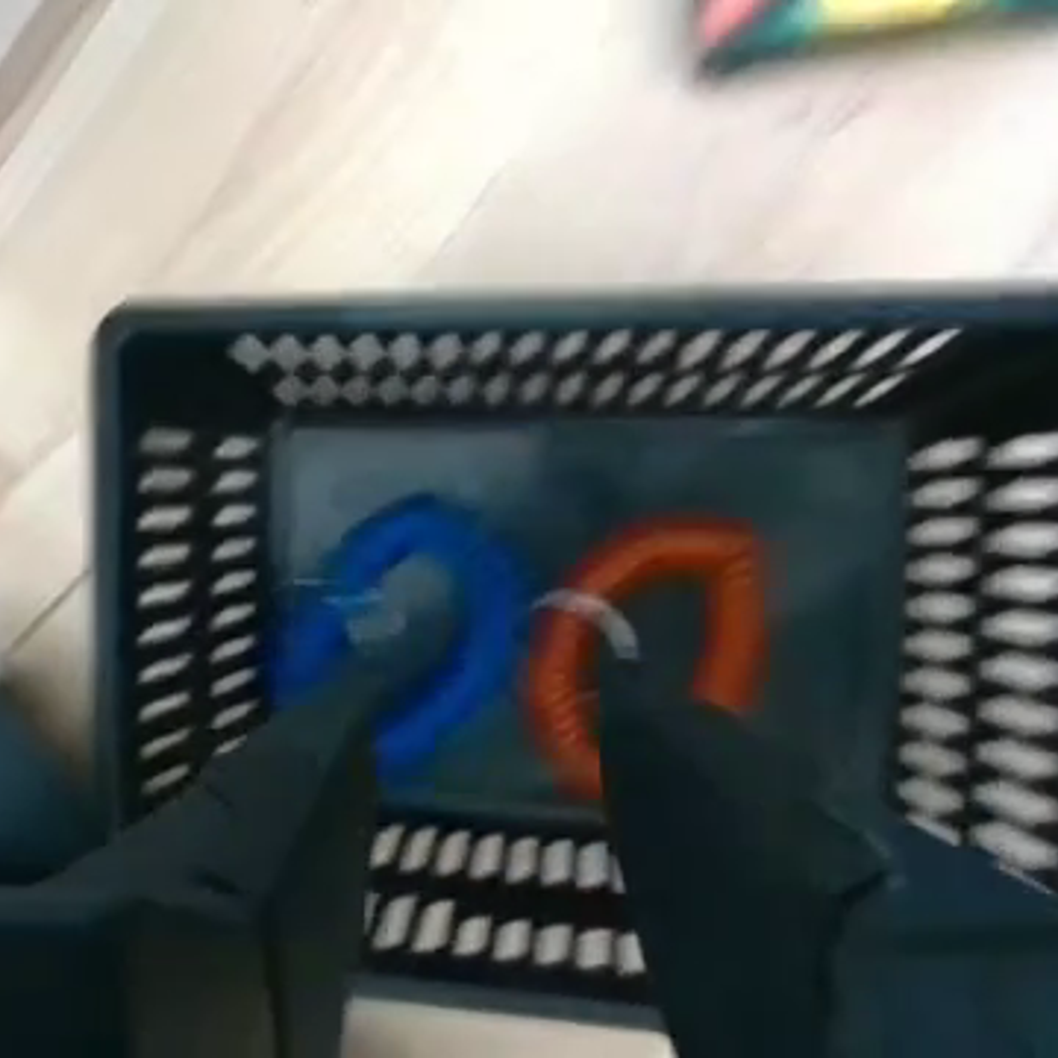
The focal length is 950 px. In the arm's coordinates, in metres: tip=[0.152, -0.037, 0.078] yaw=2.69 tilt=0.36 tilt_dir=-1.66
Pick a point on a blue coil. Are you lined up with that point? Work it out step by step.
Blue coil: pixel (418, 527)
Spot straight below the gripper: (504, 625)
Error right in the image: about -0.019 m
Error up in the image: about 0.020 m
Image right, in the arm's axes = (cos(yaw), sin(yaw)) = (cos(2.69), sin(2.69)) = (-0.900, 0.436)
Image up, in the arm's axes = (-sin(yaw), cos(yaw)) = (-0.436, -0.900)
Move = error right * image right + error up * image up = -0.019 * (-0.900, 0.436) + 0.020 * (-0.436, -0.900) = (0.008, -0.026) m
Goal = tip + move = (0.152, -0.037) + (0.008, -0.026) = (0.160, -0.063) m
Length of the move = sqrt(0.008^2 + (-0.026)^2) = 0.027 m
Lined up (within 0.02 m)? 0.027 >= 0.02, so no
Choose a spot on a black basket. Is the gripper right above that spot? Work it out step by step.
Black basket: pixel (889, 424)
Spot straight below the gripper: (504, 625)
Error right in the image: about 0.077 m
Error up in the image: about 0.041 m
Image right, in the arm's axes = (cos(yaw), sin(yaw)) = (cos(2.69), sin(2.69)) = (-0.900, 0.436)
Image up, in the arm's axes = (-sin(yaw), cos(yaw)) = (-0.436, -0.900)
Move = error right * image right + error up * image up = 0.077 * (-0.900, 0.436) + 0.041 * (-0.436, -0.900) = (-0.087, -0.003) m
Goal = tip + move = (0.152, -0.037) + (-0.087, -0.003) = (0.065, -0.040) m
Length of the move = sqrt((-0.087)^2 + (-0.003)^2) = 0.087 m
Lined up (within 0.02 m)? 0.087 >= 0.02, so no
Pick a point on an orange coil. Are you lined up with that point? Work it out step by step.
Orange coil: pixel (703, 548)
Spot straight below the gripper: (504, 625)
Error right in the image: about 0.039 m
Error up in the image: about 0.016 m
Image right, in the arm's axes = (cos(yaw), sin(yaw)) = (cos(2.69), sin(2.69)) = (-0.900, 0.436)
Image up, in the arm's axes = (-sin(yaw), cos(yaw)) = (-0.436, -0.900)
Move = error right * image right + error up * image up = 0.039 * (-0.900, 0.436) + 0.016 * (-0.436, -0.900) = (-0.042, 0.003) m
Goal = tip + move = (0.152, -0.037) + (-0.042, 0.003) = (0.110, -0.034) m
Length of the move = sqrt((-0.042)^2 + 0.003^2) = 0.042 m
Lined up (within 0.02 m)? 0.042 >= 0.02, so no
